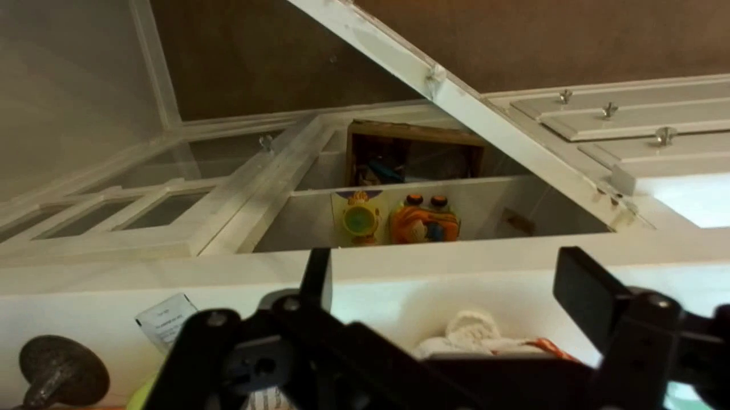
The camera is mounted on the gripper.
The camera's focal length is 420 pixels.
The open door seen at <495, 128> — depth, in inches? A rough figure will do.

16 in

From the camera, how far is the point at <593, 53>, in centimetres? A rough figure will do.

119 cm

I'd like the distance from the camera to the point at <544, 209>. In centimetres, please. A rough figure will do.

69 cm

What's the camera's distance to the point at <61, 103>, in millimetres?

994 mm

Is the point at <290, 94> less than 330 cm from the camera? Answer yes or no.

Yes

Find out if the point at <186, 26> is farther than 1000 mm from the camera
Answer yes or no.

Yes

